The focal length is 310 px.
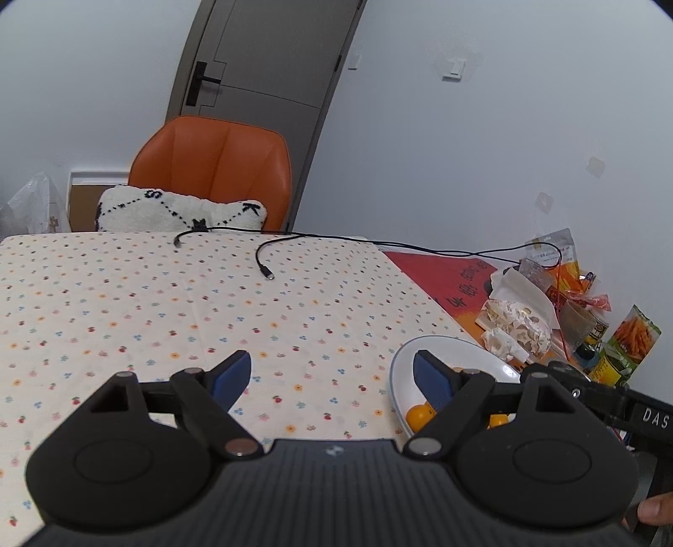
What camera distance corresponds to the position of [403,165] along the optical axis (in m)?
1.201

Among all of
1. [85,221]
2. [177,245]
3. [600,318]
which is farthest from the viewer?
[85,221]

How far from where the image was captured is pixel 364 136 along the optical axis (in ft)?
4.540

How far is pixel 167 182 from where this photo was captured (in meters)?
0.764

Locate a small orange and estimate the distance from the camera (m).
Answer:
[419, 415], 0.242 m

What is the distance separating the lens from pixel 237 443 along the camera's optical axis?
0.060 metres

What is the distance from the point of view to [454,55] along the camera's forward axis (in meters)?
0.924

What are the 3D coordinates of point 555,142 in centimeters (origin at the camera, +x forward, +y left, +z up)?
(68.1, -64.8, 40.7)

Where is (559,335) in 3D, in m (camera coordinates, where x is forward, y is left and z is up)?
(0.489, -0.440, -0.107)

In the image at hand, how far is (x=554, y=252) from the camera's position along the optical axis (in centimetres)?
65.7

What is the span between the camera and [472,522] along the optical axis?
0.120 feet

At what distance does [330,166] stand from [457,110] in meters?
0.806

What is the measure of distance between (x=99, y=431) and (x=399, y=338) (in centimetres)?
37.2

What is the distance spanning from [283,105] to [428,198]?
989 millimetres

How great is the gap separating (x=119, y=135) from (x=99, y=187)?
272 millimetres

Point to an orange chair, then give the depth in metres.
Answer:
(215, 168), 0.819 metres

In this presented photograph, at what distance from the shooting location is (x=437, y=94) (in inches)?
40.16

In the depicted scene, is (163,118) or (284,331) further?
(163,118)

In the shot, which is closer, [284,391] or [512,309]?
[284,391]
